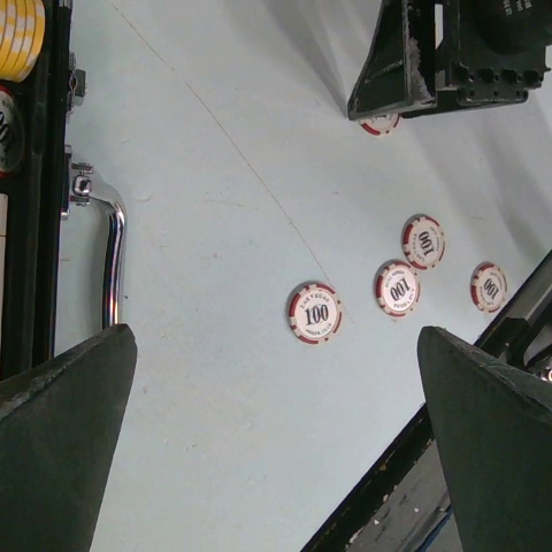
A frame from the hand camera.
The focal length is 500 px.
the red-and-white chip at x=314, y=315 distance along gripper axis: 10.8 centimetres
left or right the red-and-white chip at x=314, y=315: right
